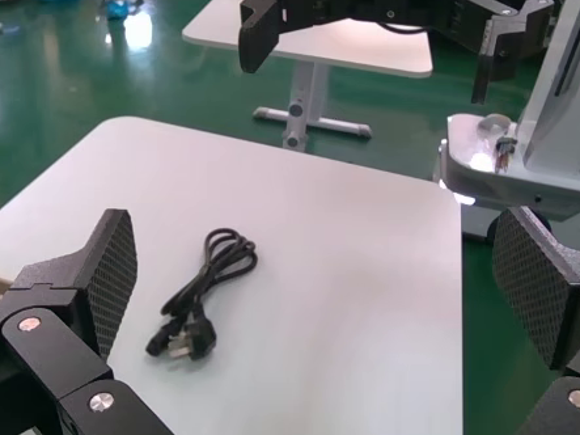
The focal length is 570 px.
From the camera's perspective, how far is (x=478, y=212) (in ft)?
6.59

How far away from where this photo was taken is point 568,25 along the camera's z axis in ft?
5.42

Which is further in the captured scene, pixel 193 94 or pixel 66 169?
pixel 193 94

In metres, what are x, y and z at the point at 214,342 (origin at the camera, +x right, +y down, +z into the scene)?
(-0.079, 0.129, 0.596)

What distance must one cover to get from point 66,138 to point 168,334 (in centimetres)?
190.0

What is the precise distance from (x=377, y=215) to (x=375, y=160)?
1.69 m

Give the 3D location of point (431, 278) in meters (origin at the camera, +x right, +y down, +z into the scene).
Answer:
(0.176, 0.076, 0.723)

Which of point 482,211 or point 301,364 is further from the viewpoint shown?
point 482,211

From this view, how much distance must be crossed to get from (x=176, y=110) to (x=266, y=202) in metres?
1.86

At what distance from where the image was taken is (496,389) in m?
1.63

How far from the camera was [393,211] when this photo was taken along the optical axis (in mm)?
826

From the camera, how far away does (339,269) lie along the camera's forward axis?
719 millimetres

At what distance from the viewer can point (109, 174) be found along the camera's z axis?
83.0 centimetres

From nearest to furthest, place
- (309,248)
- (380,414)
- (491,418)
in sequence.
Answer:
(380,414)
(309,248)
(491,418)

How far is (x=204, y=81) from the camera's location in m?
2.82

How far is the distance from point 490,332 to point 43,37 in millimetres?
2743

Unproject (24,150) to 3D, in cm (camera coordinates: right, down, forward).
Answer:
(-103.3, -26.2, 216.8)

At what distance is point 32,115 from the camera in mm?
2379

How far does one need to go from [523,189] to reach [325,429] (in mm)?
1555

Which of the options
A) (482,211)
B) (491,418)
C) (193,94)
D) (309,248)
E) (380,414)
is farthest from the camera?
(193,94)

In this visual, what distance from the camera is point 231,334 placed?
0.61 meters

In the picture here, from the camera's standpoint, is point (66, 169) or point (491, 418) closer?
point (66, 169)

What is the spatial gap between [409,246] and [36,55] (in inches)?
106.79
